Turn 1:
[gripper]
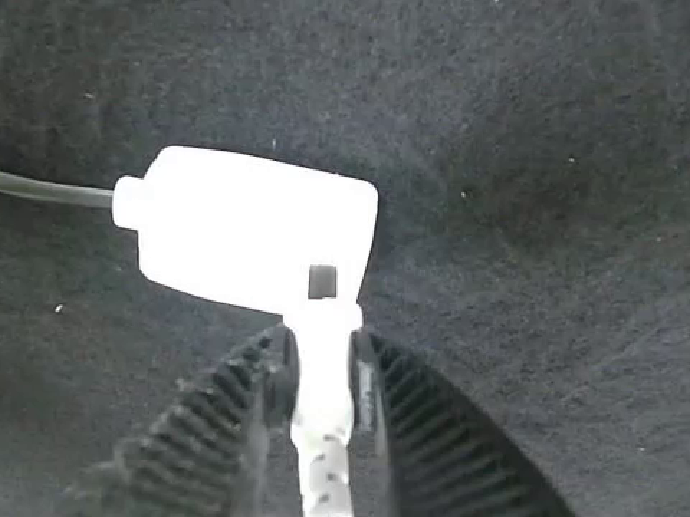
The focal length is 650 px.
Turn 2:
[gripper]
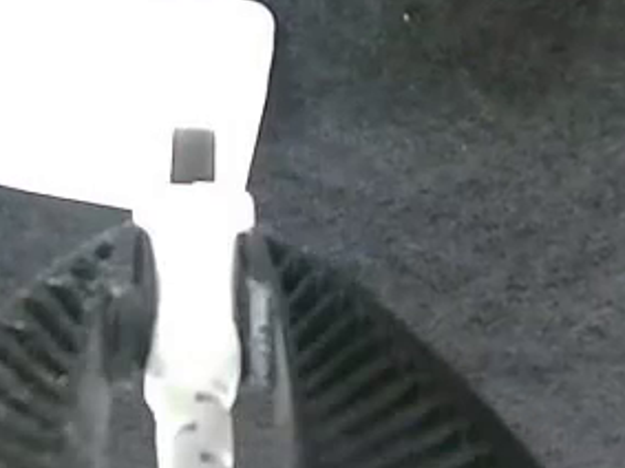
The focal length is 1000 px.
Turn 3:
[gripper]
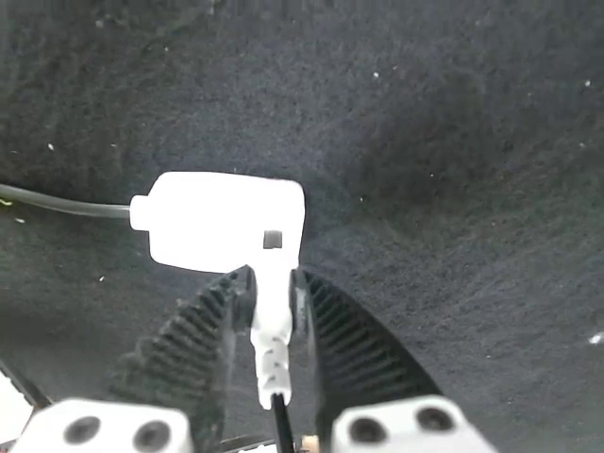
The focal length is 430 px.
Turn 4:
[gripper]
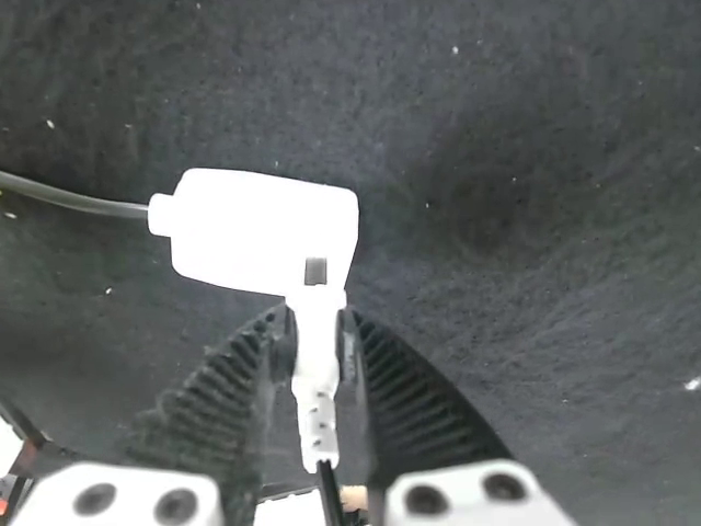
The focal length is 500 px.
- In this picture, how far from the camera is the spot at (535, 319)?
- 167 millimeters.
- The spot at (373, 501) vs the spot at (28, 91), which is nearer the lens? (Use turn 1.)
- The spot at (28, 91).
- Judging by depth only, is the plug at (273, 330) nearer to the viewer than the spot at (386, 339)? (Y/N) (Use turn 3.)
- N.
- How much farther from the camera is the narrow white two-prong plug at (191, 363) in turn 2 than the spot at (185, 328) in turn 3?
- 26 millimeters.
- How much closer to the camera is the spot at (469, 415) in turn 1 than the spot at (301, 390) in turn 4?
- 20 millimeters.
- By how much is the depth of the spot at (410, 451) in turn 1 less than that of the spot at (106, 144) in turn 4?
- 39 millimeters.
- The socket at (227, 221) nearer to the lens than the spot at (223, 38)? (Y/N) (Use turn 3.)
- N.
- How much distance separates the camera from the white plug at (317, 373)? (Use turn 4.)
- 123 millimeters.
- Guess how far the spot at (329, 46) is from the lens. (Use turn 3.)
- 115 millimeters.
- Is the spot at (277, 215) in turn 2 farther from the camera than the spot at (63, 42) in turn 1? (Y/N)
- Y.
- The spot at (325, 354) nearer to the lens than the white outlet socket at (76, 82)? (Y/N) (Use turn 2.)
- Y.
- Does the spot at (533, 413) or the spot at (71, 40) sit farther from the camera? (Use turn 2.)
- The spot at (533, 413).
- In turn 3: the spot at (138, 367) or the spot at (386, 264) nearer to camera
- The spot at (138, 367).
